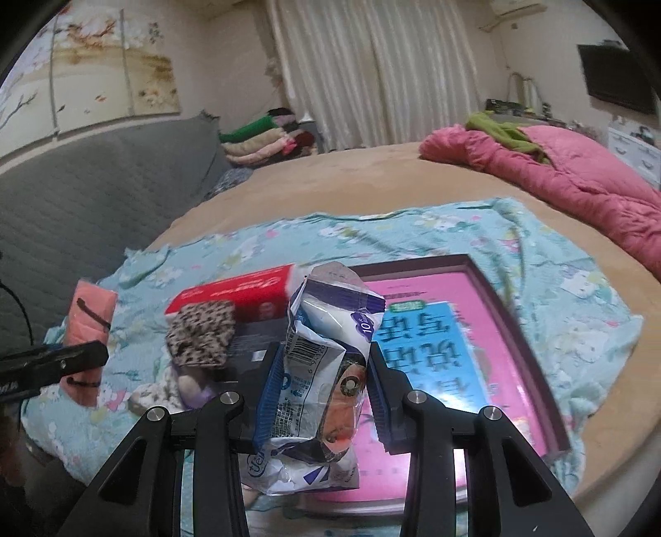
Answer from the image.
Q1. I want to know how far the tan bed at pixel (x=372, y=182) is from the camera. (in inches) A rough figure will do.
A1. about 32in

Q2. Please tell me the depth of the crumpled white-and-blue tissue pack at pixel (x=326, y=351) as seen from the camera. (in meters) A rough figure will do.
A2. about 0.10m

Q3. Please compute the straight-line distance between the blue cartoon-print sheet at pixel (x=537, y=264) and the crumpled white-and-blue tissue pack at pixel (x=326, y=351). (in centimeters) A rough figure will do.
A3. about 39cm

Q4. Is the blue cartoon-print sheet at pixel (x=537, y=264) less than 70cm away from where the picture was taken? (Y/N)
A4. Y

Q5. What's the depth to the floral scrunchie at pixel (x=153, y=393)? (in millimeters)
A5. about 188mm

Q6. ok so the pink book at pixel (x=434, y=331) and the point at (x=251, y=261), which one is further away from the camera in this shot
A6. the point at (x=251, y=261)

